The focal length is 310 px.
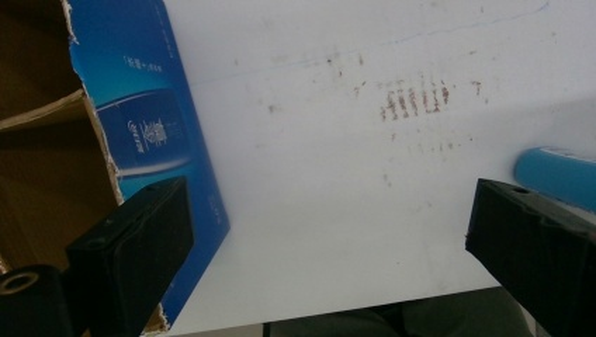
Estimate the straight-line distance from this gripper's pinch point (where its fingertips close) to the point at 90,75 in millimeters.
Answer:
146

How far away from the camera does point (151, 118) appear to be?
222mm

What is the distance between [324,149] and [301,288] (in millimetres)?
173

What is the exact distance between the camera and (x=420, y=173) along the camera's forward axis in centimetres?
33.5

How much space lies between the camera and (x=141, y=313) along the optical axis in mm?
69

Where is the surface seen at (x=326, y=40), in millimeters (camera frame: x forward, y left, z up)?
(304, -28, 129)

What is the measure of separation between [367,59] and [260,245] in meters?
0.235

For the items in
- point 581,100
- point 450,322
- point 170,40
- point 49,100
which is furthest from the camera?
point 450,322

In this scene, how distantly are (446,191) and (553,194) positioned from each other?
0.304ft

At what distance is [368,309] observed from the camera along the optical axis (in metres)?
0.579

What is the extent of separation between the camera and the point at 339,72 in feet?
1.020

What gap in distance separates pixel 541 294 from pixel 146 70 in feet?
0.841

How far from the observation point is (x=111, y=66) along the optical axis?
18.7cm

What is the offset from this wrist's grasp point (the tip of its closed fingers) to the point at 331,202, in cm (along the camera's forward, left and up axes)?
(23.1, -2.7, -3.1)

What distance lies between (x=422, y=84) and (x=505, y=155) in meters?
0.122

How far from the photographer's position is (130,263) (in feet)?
0.212

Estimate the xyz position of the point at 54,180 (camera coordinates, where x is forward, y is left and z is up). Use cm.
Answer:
(24.0, 19.4, -0.9)

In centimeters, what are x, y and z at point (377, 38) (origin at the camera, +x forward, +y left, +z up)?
(30.3, -7.9, 13.0)

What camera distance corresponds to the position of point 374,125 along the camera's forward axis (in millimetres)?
323

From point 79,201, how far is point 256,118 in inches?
6.96

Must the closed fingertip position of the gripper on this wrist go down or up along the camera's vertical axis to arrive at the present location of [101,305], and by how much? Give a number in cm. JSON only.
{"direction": "down", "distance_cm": 2.0}

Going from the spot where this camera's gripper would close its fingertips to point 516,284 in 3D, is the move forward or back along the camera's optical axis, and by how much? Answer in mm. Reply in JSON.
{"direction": "back", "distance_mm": 40}

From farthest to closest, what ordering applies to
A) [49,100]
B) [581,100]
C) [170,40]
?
[581,100]
[170,40]
[49,100]

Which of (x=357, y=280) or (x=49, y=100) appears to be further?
(x=357, y=280)

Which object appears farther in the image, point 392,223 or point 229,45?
point 392,223

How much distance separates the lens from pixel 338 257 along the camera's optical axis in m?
0.360
